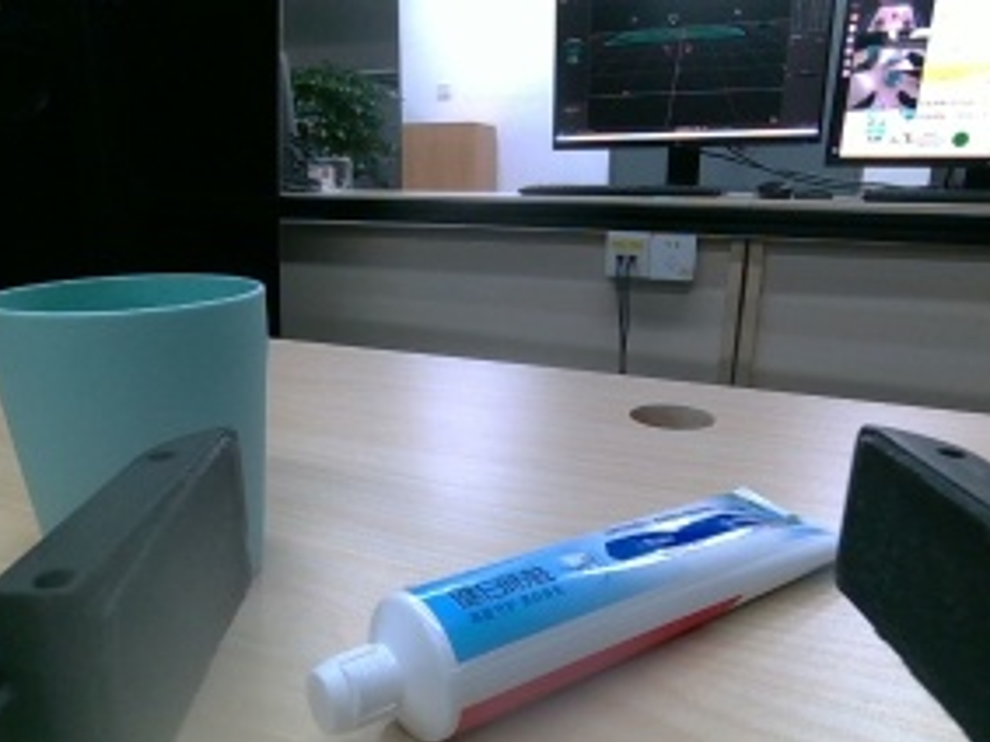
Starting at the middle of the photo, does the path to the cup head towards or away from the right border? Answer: away from
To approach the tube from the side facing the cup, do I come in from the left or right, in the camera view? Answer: left
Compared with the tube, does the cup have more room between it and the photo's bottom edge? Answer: yes
